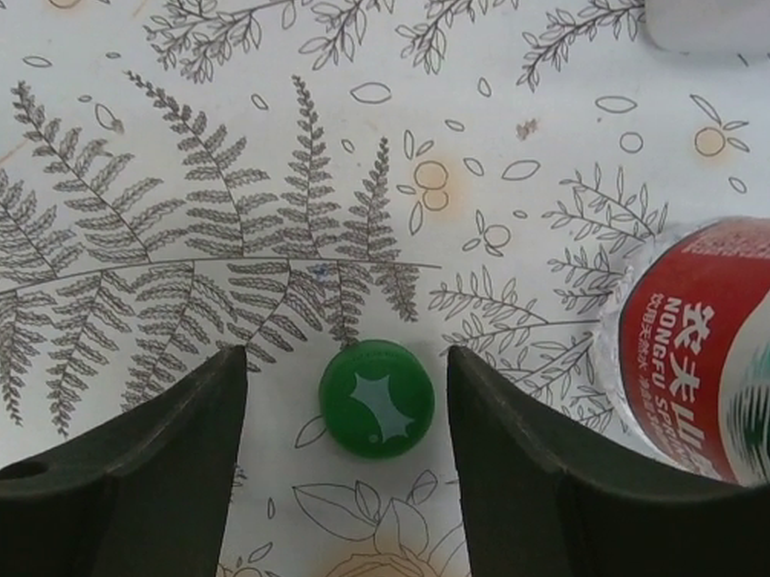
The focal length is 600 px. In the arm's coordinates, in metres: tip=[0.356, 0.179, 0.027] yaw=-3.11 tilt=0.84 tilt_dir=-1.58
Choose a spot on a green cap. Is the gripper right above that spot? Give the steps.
Green cap: at (375, 386)
Going straight down, the gripper lands at: (345, 360)
Offset right in the image ≈ 0.008 m
Offset up in the image ≈ -0.006 m
Image right, in the arm's axes = (cos(yaw), sin(yaw)) = (cos(-3.11), sin(-3.11)) = (-1.000, -0.032)
Image up, in the arm's axes = (-sin(yaw), cos(yaw)) = (0.032, -1.000)
Move = offset right * image right + offset up * image up = 0.008 * (-1.000, -0.032) + (-0.006) * (0.032, -1.000) = (-0.008, 0.006) m
New position = tip + move = (0.356, 0.179) + (-0.008, 0.006) = (0.348, 0.185) m
Length of the move = sqrt((-0.008)^2 + 0.006^2) = 0.010 m
Lined up (within 0.02 m)? 0.010 < 0.02, so yes
